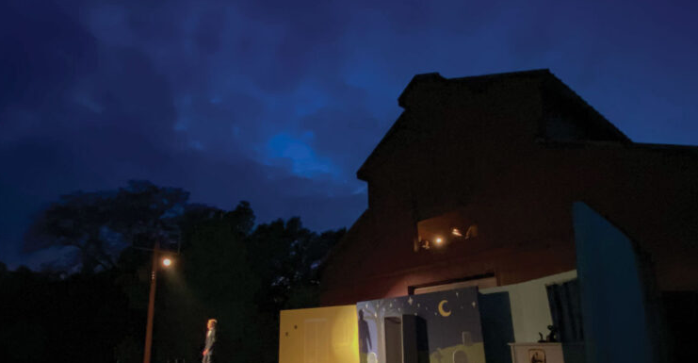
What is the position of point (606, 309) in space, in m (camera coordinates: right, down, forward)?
(2.10, 1.05, 3.45)

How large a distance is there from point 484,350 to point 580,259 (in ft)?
18.9

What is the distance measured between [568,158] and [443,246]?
3732 millimetres

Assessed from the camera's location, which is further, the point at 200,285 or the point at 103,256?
the point at 103,256

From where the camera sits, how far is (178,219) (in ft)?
74.1

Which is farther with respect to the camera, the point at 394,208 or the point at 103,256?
the point at 103,256

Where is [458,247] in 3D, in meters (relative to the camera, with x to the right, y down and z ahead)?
(2.79, 1.71, 10.82)

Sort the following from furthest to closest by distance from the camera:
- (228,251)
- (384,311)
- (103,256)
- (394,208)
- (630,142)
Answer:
(103,256) > (228,251) > (394,208) > (384,311) > (630,142)

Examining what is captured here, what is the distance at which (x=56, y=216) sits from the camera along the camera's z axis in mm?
20256

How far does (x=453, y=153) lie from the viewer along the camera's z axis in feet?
38.2

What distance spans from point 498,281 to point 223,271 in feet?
32.2

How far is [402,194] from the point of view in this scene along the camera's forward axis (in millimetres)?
12866

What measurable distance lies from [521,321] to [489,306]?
0.75 m

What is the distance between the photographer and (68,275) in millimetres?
18589

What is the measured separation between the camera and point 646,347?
4.08 m

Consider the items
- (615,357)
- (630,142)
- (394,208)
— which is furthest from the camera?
(394,208)

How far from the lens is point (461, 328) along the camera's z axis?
8805mm

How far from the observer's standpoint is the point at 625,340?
365 centimetres

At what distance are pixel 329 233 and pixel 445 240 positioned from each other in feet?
45.4

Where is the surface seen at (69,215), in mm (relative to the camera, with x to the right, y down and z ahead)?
(-13586, 1675, 20314)

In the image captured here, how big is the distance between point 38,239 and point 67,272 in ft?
7.66

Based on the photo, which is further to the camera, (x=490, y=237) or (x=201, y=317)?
(x=201, y=317)

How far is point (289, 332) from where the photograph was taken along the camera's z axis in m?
13.2
